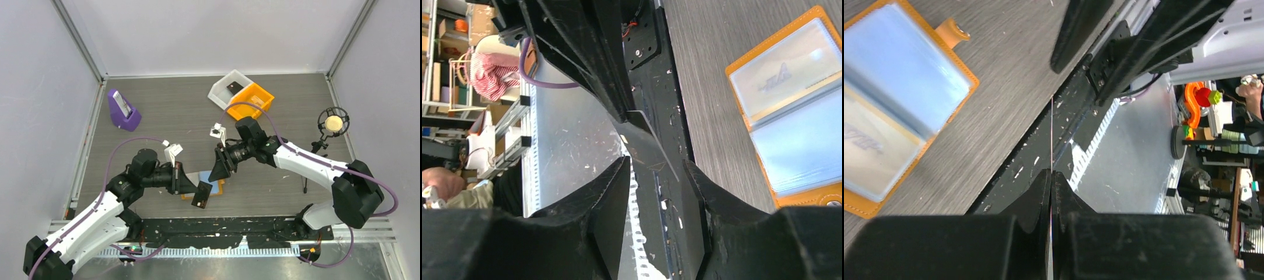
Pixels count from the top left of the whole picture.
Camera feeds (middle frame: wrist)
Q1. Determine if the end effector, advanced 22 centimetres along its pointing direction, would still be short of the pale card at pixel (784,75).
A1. no

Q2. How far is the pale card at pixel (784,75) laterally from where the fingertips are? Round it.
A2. right by 0.12 metres

